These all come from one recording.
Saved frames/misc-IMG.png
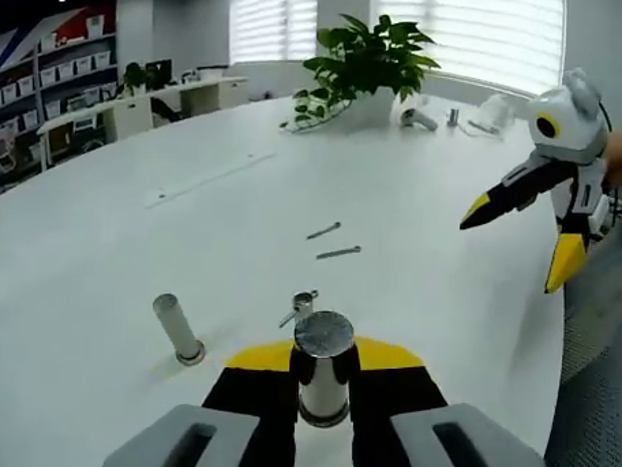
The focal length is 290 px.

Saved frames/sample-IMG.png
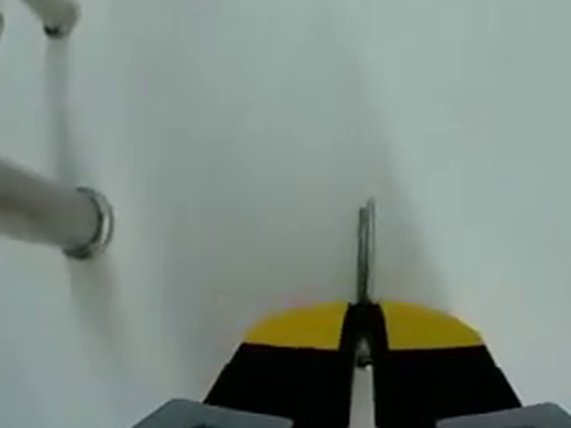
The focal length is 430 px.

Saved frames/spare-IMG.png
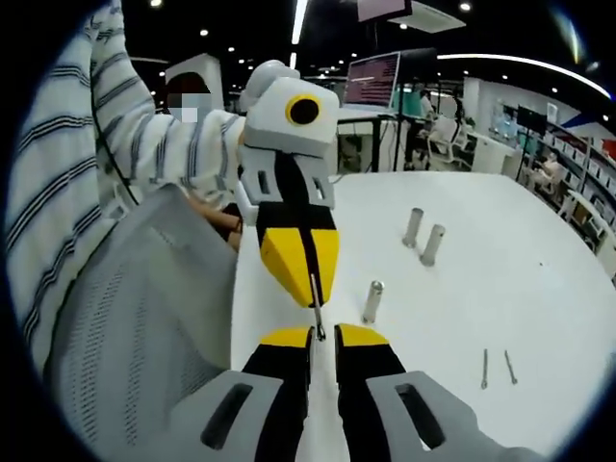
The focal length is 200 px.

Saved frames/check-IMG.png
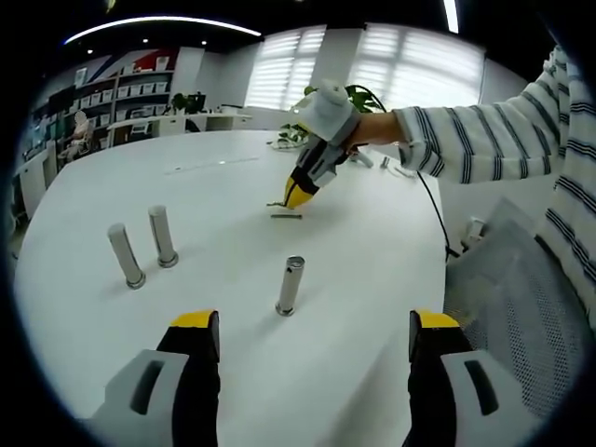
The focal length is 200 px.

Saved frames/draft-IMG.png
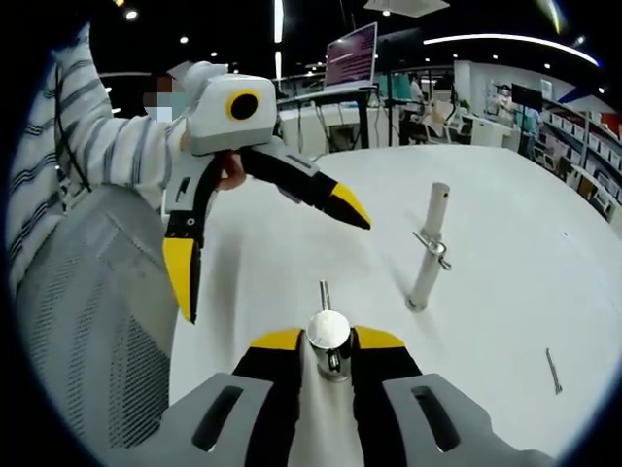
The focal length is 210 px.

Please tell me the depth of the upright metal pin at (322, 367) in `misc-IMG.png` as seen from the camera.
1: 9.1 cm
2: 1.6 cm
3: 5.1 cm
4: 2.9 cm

1

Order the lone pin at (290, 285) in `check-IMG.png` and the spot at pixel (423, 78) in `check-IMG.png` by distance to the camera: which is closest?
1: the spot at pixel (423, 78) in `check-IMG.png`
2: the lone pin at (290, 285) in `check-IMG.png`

2

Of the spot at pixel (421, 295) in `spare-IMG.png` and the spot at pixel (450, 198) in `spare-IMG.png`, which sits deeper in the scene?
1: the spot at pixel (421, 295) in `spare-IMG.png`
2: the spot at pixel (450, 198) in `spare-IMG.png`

2

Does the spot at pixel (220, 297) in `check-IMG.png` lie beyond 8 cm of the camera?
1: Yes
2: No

1

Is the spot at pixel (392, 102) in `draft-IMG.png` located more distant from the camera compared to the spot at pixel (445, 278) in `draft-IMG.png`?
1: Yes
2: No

1

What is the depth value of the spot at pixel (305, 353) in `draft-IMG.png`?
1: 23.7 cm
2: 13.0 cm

2

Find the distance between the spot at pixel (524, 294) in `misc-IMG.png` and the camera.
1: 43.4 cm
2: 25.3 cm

2

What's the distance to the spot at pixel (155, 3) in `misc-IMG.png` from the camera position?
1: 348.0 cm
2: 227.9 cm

1

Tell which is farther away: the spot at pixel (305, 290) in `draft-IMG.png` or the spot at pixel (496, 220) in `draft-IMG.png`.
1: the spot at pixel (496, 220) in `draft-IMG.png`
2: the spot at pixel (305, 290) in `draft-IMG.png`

1

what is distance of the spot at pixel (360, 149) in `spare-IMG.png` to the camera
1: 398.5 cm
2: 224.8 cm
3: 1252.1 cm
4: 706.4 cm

2

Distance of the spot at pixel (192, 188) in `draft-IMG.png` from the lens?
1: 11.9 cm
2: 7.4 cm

1

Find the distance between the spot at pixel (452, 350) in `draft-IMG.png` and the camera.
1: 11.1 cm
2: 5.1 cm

1

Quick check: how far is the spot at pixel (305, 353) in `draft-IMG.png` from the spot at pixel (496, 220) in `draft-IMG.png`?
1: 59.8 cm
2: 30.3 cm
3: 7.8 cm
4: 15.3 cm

2

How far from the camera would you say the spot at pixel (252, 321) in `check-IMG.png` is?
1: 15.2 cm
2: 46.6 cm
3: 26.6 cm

1

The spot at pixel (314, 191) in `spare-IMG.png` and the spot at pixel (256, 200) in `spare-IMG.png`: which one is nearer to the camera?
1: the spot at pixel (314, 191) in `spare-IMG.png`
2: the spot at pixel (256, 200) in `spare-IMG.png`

2

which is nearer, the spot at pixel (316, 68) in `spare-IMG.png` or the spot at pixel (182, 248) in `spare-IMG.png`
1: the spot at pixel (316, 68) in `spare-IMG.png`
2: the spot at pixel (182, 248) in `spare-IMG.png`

2

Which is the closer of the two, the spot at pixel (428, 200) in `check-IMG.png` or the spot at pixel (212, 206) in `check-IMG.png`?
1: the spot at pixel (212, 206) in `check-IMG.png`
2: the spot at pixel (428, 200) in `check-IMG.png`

1

